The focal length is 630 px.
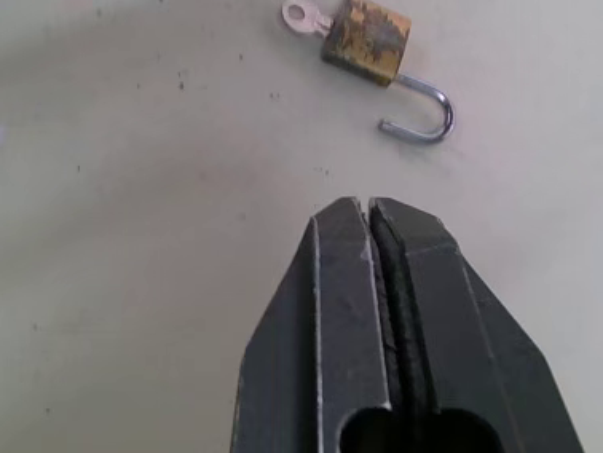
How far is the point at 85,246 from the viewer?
0.476 feet

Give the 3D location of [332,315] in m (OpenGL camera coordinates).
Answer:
(0.003, -0.009, -0.068)

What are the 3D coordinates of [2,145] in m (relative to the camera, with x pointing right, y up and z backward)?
(-0.071, 0.019, -0.147)

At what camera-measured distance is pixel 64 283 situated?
14.1 cm

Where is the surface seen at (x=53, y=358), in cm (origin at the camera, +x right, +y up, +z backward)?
(-5.3, -2.8, -13.5)

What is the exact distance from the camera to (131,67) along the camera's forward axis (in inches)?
6.44

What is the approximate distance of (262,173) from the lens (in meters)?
0.167

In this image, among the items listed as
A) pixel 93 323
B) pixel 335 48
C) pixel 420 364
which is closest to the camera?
pixel 420 364

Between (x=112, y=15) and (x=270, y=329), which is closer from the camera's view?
(x=270, y=329)

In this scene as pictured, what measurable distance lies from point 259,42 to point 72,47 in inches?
2.02

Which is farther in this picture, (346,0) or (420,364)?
(346,0)

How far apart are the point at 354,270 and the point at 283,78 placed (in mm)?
116

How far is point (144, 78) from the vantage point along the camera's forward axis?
6.45 inches

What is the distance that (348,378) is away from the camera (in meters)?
0.062

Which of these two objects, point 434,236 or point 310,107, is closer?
point 434,236

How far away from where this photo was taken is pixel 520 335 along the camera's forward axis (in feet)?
0.220

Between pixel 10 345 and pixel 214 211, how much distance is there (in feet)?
0.180

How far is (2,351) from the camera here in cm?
13.4

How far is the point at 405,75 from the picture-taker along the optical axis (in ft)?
0.651

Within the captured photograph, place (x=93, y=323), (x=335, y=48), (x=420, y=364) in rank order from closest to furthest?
(x=420, y=364), (x=93, y=323), (x=335, y=48)

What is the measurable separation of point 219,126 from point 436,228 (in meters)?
0.098

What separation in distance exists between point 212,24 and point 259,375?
0.134 m

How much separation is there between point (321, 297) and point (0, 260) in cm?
9.8
